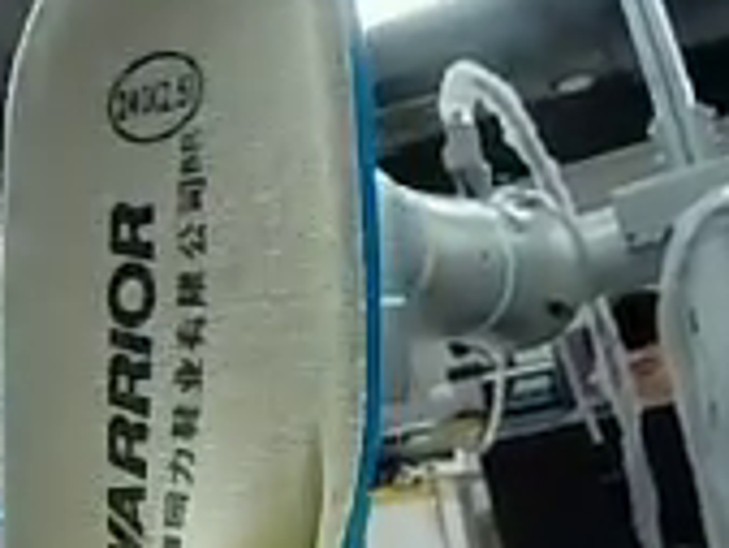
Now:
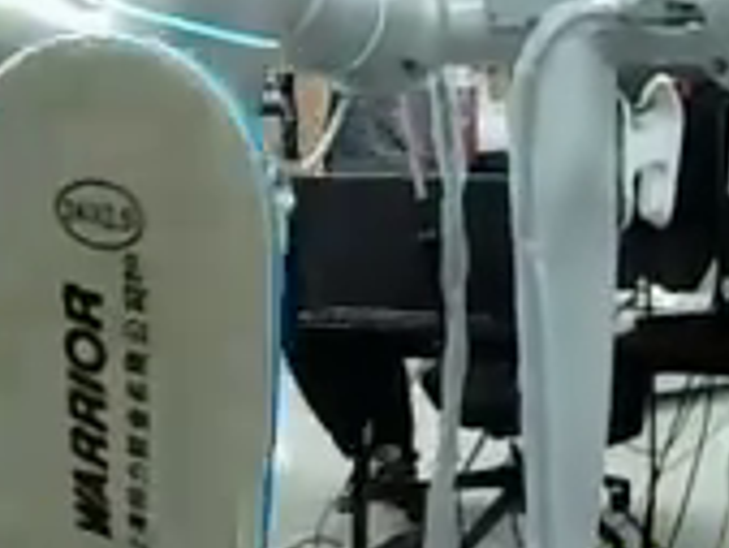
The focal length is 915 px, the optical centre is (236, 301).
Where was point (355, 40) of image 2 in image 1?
[488, 294]
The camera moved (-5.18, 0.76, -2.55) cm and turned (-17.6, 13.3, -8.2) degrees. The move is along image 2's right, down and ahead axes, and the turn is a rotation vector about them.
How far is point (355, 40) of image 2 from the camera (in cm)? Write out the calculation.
In image 1: (488, 294)
Lens distortion: too large to triangulate
Estimated depth ≈ 74.8 cm
